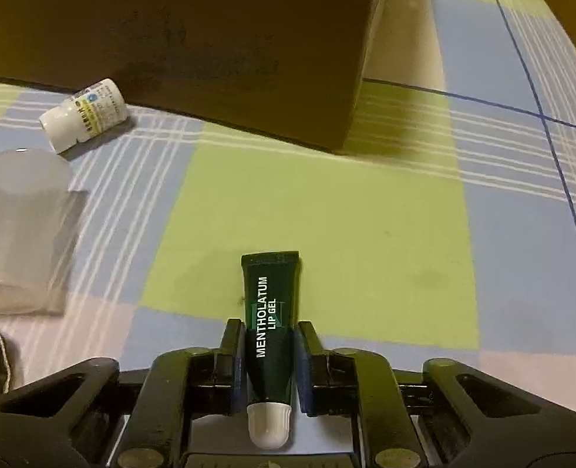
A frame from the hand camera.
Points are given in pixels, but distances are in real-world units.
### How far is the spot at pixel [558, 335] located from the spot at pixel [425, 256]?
I'd say 78 millimeters.

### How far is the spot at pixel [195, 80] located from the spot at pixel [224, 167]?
I'd say 49 millimeters.

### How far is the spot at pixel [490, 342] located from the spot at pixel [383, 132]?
I'd say 130 millimeters.

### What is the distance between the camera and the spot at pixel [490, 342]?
Somewhere near 175 millimeters.

